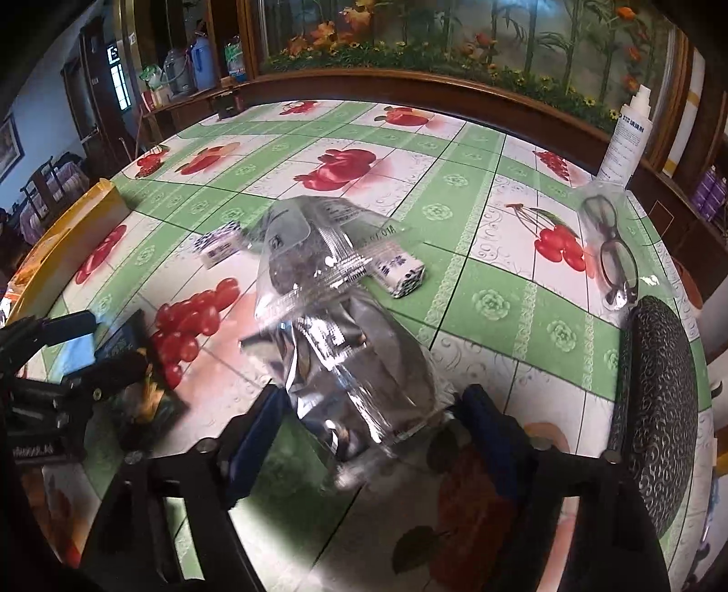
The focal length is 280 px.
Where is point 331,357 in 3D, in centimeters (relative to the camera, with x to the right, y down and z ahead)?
(-1.4, 1.6, 9.9)

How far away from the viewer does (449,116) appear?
332mm

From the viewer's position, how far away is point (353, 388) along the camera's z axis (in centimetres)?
9.3

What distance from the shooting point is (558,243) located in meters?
0.182

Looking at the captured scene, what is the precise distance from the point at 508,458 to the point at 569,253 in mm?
182

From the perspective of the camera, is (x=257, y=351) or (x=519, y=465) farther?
(x=257, y=351)

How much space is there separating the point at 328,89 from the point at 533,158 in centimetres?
103.6

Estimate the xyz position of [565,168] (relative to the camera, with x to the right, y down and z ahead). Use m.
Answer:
(0.262, -0.196, 0.273)

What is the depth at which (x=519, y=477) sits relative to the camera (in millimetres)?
60

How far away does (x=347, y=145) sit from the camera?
266 millimetres

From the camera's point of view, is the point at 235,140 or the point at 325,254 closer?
the point at 325,254

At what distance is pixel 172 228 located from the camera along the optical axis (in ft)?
0.645

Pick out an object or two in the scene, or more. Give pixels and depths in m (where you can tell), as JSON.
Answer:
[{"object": "shiny silver snack bag", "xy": [337, 337], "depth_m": 0.101}, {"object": "clear bag", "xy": [610, 248]}, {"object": "dark glasses case", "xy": [655, 405]}]

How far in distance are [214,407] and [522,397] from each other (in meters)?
0.150

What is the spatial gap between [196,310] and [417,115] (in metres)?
0.379

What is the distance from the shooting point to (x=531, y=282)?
0.518ft

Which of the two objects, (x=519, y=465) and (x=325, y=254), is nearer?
(x=519, y=465)

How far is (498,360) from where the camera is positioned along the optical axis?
12.9cm
